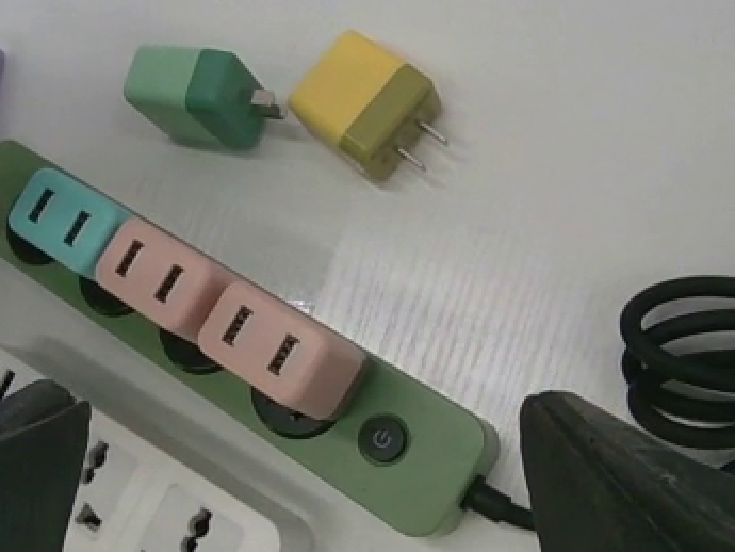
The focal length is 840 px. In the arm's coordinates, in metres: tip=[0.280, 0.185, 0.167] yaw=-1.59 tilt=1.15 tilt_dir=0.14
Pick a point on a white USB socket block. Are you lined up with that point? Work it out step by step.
White USB socket block: at (203, 550)
Where the gripper would land, going straight down: (439, 457)
Offset right in the image ≈ -0.081 m
Offset up in the image ≈ -0.031 m
Image right, in the arm's axes = (cos(yaw), sin(yaw)) = (cos(-1.59), sin(-1.59)) = (-0.019, -1.000)
Image up, in the arm's axes = (-sin(yaw), cos(yaw)) = (1.000, -0.019)
Move = offset right × image right + offset up × image up = -0.081 × (-0.019, -1.000) + (-0.031) × (1.000, -0.019) = (-0.029, 0.082) m
Goal = tip + move = (0.280, 0.185) + (-0.029, 0.082) = (0.251, 0.267) m
Distance to move = √((-0.029)² + 0.082²) = 0.087 m
Lined up (within 0.02 m)? 0.087 ≥ 0.02, so no
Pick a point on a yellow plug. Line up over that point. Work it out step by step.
Yellow plug: at (365, 103)
Where the gripper would land, going straight down: (439, 457)
Offset right in the image ≈ -0.025 m
Offset up in the image ≈ 0.131 m
Image right, in the arm's axes = (cos(yaw), sin(yaw)) = (cos(-1.59), sin(-1.59)) = (-0.019, -1.000)
Image up, in the arm's axes = (-sin(yaw), cos(yaw)) = (1.000, -0.019)
Move = offset right × image right + offset up × image up = -0.025 × (-0.019, -1.000) + 0.131 × (1.000, -0.019) = (0.131, 0.023) m
Goal = tip + move = (0.280, 0.185) + (0.131, 0.023) = (0.411, 0.208) m
Distance to move = √(0.131² + 0.023²) = 0.133 m
Lined up before moving (within 0.02 m)? 0.133 ≥ 0.02, so no
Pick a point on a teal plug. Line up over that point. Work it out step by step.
Teal plug: at (194, 92)
Where the gripper would land, going straight down: (439, 457)
Offset right in the image ≈ -0.088 m
Offset up in the image ≈ 0.138 m
Image right, in the arm's axes = (cos(yaw), sin(yaw)) = (cos(-1.59), sin(-1.59)) = (-0.019, -1.000)
Image up, in the arm's axes = (-sin(yaw), cos(yaw)) = (1.000, -0.019)
Move = offset right × image right + offset up × image up = -0.088 × (-0.019, -1.000) + 0.138 × (1.000, -0.019) = (0.140, 0.085) m
Goal = tip + move = (0.280, 0.185) + (0.140, 0.085) = (0.420, 0.270) m
Distance to move = √(0.140² + 0.085²) = 0.164 m
Lined up before moving (within 0.02 m)? 0.164 ≥ 0.02, so no
